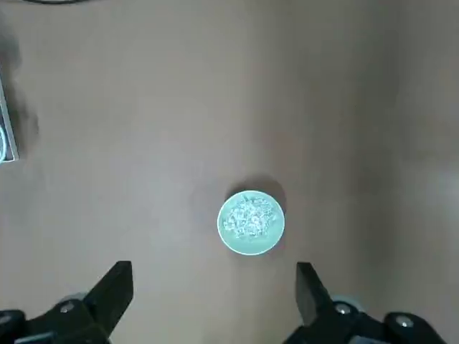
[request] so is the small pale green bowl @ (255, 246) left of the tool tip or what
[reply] Nope
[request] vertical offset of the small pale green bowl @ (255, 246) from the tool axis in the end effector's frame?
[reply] Down: 15.4 centimeters
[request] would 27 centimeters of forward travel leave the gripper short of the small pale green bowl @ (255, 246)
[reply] Yep
